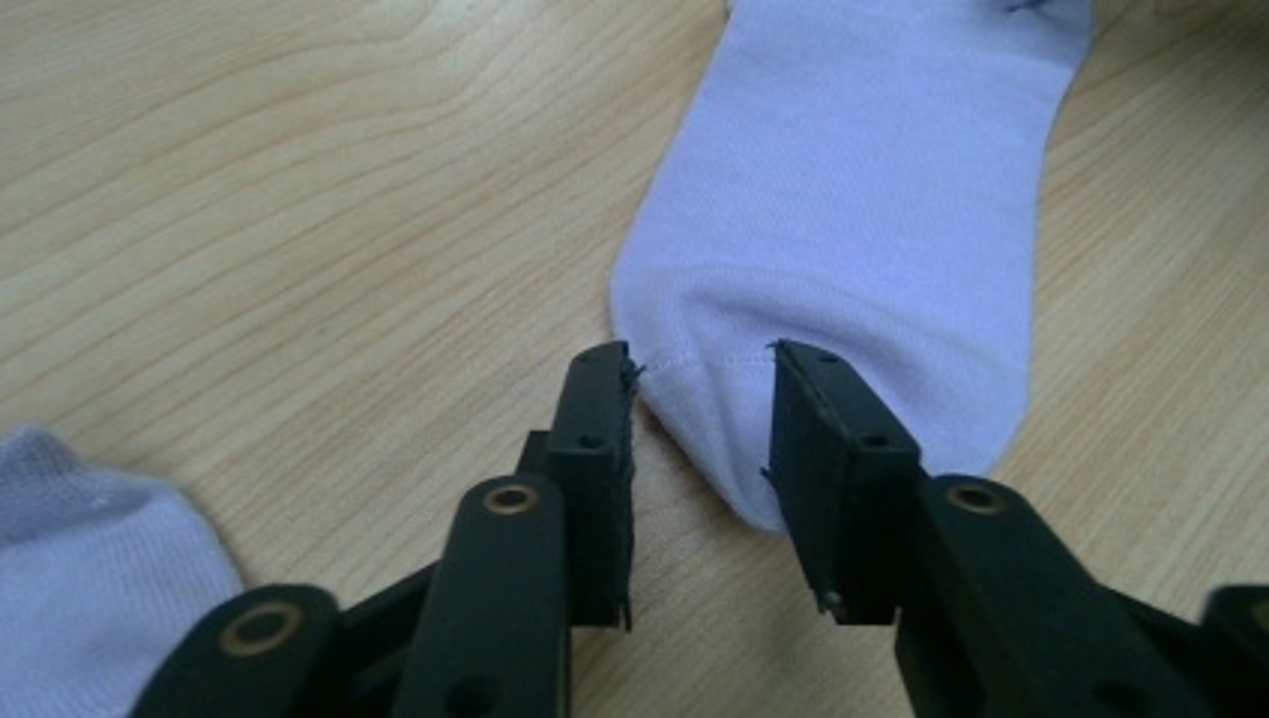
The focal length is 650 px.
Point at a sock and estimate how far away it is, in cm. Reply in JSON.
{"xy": [833, 231], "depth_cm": 13.4}
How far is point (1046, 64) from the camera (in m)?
0.16
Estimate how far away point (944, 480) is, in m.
0.07
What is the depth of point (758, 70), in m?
0.15
